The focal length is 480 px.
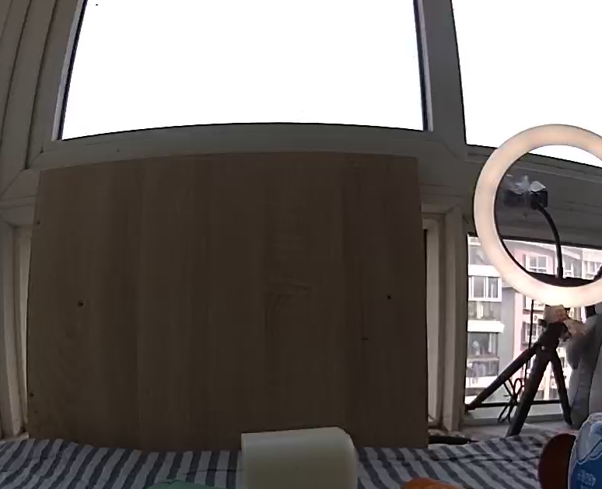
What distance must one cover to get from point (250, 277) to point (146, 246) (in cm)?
14.6

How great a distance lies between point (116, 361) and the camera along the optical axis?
0.578 meters

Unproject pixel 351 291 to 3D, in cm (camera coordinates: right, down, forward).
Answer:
(6.5, 6.0, 61.4)

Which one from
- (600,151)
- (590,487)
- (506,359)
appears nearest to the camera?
(590,487)

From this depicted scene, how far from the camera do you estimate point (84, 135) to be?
2.267 feet

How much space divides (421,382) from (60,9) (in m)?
0.862

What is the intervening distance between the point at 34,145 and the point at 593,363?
0.955 meters

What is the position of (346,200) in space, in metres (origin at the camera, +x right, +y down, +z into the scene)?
(0.060, -0.060, 0.644)

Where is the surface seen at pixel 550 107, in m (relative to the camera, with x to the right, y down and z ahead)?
(0.443, -0.278, 0.776)

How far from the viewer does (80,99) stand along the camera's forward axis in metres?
0.715

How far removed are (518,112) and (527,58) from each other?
126 millimetres

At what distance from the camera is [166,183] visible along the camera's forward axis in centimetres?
63.9

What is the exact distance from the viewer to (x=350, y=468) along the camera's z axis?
373 millimetres

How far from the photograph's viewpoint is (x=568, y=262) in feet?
2.254

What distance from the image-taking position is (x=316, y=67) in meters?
0.740

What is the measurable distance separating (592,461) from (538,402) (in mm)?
553

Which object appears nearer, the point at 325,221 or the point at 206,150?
the point at 325,221

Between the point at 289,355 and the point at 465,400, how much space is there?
302mm

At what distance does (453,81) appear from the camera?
2.392 ft

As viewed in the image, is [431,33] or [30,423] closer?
[30,423]

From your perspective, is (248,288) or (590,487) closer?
(590,487)

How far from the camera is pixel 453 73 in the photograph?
2.400 feet

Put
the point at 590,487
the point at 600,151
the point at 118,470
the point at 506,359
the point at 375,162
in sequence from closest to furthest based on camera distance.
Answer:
1. the point at 590,487
2. the point at 118,470
3. the point at 600,151
4. the point at 375,162
5. the point at 506,359
